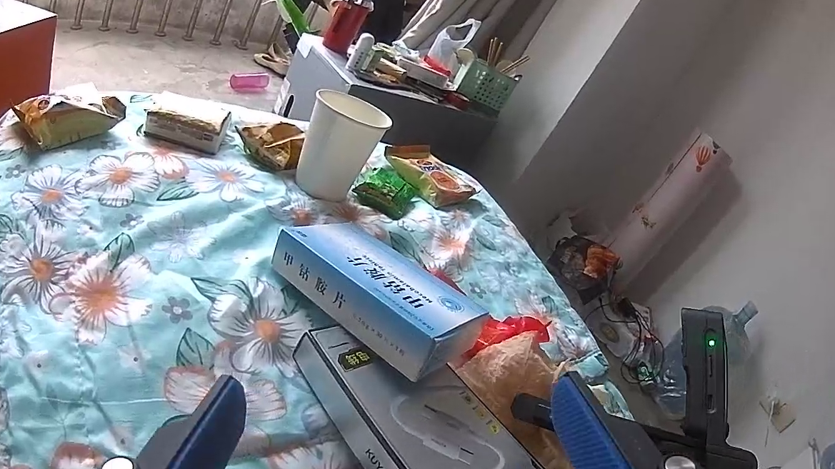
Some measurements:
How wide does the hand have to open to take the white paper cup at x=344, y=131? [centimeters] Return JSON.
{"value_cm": 5.9}
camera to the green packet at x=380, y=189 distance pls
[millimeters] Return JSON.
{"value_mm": 426}
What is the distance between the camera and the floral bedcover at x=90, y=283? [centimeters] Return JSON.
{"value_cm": 21.5}
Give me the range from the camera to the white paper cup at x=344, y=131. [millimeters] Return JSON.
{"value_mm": 346}
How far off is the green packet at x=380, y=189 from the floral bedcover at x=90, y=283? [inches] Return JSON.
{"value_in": 11.1}
